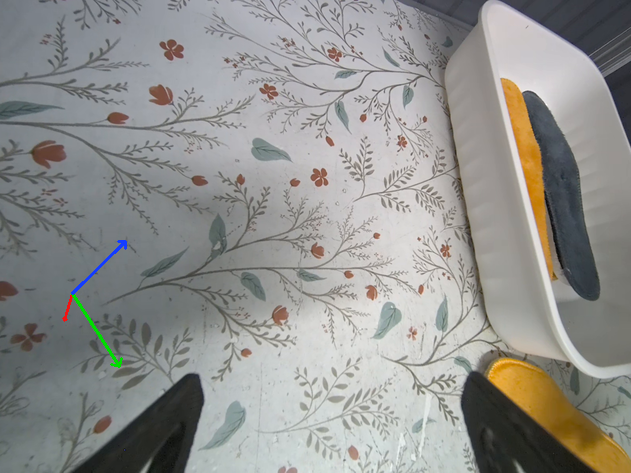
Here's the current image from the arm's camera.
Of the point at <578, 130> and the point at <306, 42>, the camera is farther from the point at <578, 130>.
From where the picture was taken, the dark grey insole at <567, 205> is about two hundred ninety-four millimetres away.
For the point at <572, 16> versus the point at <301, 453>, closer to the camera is the point at <301, 453>.
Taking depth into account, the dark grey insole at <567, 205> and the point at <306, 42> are three hundred thirty-nine millimetres apart.
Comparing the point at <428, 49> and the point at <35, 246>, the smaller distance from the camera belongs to the point at <35, 246>.
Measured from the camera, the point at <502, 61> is three hundred thirty-one millimetres away.
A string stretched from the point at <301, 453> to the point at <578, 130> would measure four hundred ninety-five millimetres.
